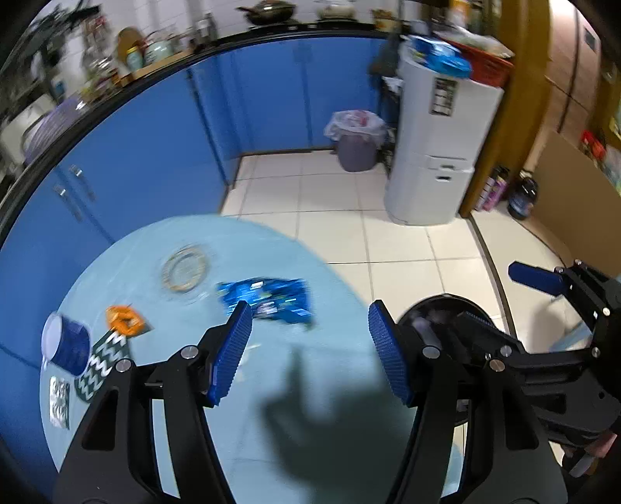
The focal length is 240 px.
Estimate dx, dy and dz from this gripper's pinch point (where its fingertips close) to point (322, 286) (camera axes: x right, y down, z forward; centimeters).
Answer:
(1.2, 0.1, 9.6)

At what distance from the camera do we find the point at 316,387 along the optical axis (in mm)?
171

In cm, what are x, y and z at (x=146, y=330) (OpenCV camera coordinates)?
(-18.0, 9.1, 20.8)

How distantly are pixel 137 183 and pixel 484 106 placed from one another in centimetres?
113.1

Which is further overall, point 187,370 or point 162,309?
point 162,309

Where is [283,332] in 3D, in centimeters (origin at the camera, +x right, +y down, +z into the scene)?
(-2.3, 7.4, 20.2)

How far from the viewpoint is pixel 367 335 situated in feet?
0.637

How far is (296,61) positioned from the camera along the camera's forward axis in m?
0.965

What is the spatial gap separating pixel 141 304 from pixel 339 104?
1.349 m

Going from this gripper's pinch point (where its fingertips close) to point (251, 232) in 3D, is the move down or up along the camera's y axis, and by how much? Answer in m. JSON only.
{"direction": "up", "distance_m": 0.054}

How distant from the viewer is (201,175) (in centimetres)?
94.8

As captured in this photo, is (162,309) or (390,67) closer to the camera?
(162,309)

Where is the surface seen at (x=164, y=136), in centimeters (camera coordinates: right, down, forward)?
(-50.4, -39.1, 65.1)

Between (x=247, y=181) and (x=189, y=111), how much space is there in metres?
0.586

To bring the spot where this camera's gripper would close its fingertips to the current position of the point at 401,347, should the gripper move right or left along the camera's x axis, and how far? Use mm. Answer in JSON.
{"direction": "right", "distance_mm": 34}

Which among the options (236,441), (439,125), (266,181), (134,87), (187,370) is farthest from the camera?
(266,181)

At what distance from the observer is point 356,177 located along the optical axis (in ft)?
4.181

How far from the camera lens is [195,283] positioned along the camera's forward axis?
0.788 ft

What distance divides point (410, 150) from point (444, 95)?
27.2 centimetres

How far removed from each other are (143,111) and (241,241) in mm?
650

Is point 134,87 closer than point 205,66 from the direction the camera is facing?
Yes

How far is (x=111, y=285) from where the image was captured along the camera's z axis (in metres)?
0.249

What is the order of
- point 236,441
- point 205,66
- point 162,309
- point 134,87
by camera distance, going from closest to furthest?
point 236,441, point 162,309, point 134,87, point 205,66

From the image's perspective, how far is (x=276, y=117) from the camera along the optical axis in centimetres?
125.5

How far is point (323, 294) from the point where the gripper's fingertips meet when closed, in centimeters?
9.2

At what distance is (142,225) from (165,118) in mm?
394

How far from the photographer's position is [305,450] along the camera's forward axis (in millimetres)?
138
